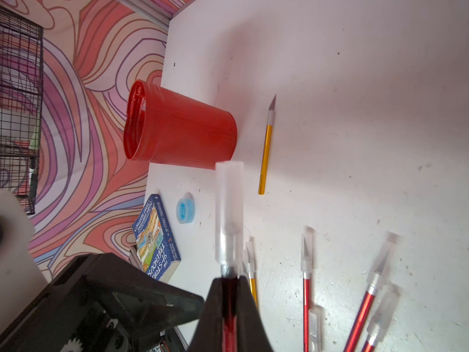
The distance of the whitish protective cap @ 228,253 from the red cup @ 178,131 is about 20.6 cm.
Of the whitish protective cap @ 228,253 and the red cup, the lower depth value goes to the whitish protective cap.
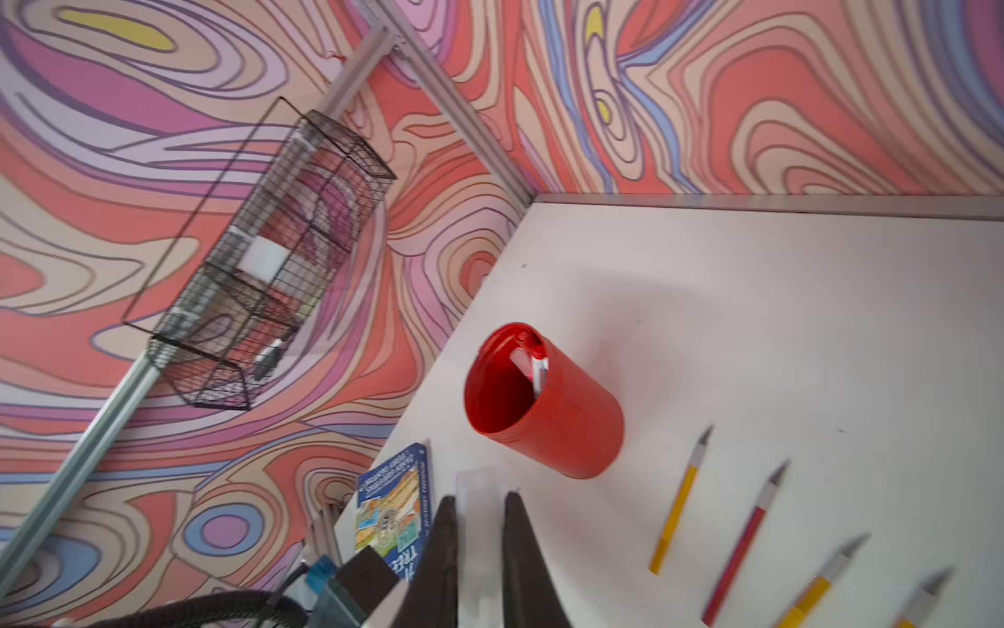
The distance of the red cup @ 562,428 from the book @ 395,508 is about 34.4 cm.
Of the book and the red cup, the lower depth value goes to the red cup.
